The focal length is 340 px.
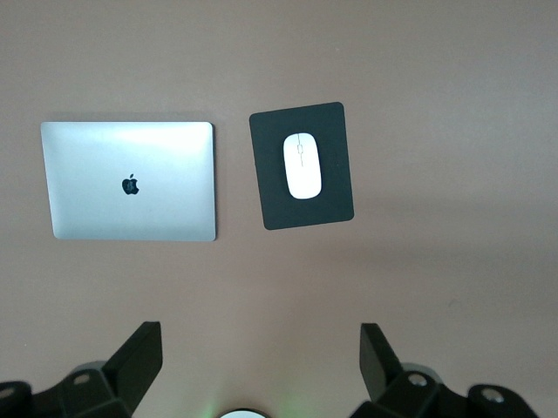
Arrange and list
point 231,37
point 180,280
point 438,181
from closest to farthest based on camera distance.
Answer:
point 231,37
point 438,181
point 180,280

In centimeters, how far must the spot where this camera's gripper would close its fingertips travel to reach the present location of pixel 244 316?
50.8

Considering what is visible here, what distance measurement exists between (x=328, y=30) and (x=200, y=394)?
72.4 centimetres

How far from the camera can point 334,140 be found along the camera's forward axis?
0.589 metres

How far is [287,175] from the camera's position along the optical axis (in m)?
0.577

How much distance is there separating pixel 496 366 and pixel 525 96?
510 millimetres

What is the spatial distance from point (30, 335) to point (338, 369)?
0.615 m

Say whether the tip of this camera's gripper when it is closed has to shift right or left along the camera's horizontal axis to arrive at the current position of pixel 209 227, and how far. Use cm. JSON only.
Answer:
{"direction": "left", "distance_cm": 12.0}

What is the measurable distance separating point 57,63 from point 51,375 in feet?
1.975

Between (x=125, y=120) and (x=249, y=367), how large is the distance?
1.711ft

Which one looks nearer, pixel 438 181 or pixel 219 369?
pixel 438 181

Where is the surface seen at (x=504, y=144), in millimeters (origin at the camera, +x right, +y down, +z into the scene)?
(390, -119, 586)

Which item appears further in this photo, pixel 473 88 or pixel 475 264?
pixel 475 264

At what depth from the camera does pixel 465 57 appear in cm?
56.1

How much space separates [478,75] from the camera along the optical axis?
0.566 meters

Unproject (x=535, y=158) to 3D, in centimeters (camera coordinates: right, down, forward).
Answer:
(44.7, -9.5, 59.0)

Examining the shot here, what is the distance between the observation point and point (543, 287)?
2.069 feet

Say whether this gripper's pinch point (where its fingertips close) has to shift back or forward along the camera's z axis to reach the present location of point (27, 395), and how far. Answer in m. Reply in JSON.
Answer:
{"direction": "back", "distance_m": 0.065}

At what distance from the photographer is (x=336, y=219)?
0.614 metres

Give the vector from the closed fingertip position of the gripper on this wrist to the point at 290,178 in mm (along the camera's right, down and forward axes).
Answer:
(26, -120, 413)

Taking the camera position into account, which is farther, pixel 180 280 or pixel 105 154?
pixel 180 280

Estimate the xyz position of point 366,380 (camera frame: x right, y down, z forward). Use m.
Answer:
(0.034, 0.068, 0.136)

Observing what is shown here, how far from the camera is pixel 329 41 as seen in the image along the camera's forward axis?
1.838 ft

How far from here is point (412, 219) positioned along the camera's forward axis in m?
0.612

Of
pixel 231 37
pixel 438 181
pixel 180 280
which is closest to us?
pixel 231 37

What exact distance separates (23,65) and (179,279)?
0.457 m

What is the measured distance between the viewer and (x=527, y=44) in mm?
557
